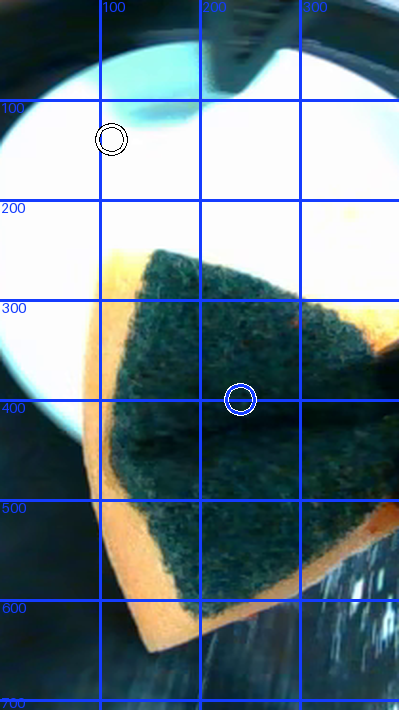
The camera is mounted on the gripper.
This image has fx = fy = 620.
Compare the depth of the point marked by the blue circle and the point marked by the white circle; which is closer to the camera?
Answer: the point marked by the blue circle
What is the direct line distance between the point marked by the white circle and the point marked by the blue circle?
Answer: 215 millimetres
